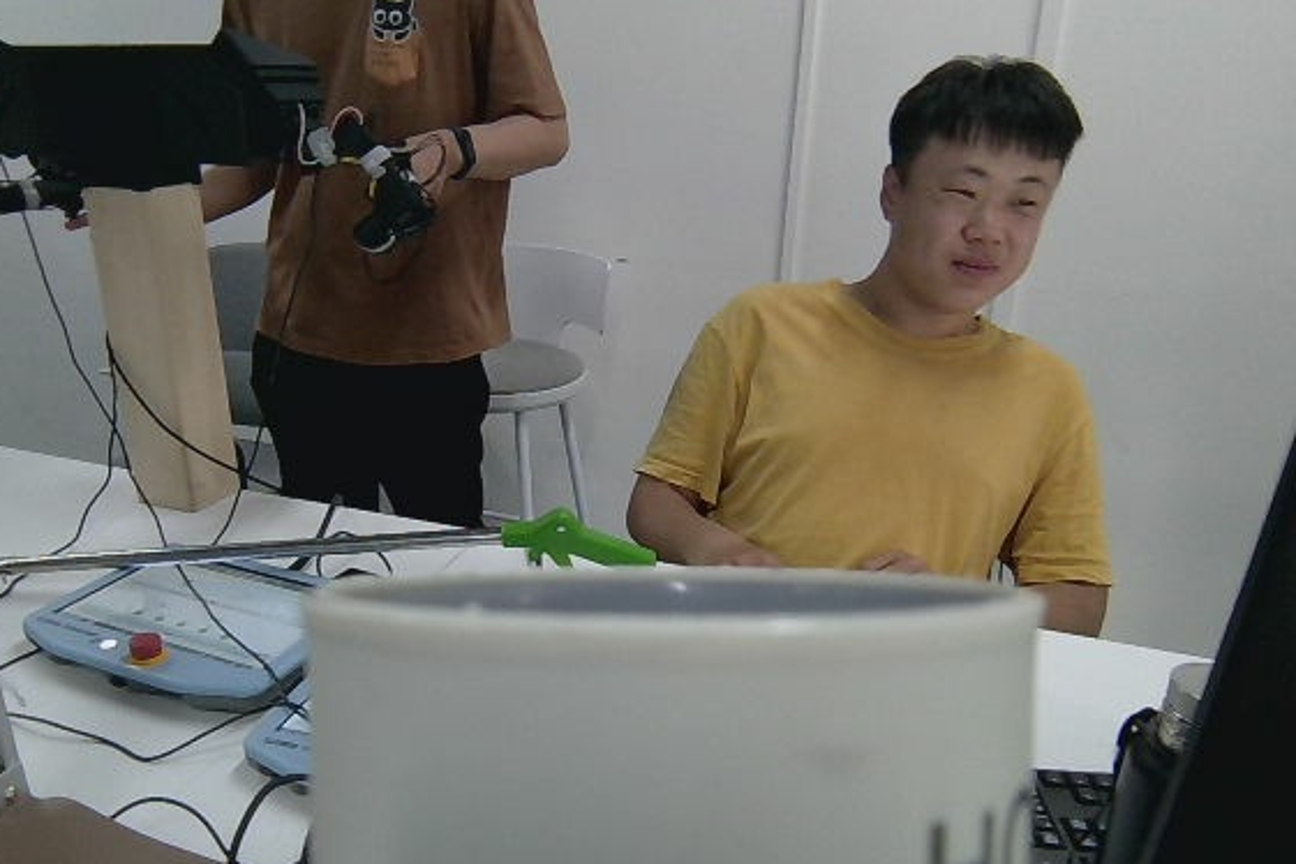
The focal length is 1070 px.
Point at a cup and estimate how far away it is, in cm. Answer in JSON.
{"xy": [673, 835], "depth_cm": 11.0}
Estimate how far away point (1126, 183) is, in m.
1.980
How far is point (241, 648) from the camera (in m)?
0.994
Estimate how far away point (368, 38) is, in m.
1.547
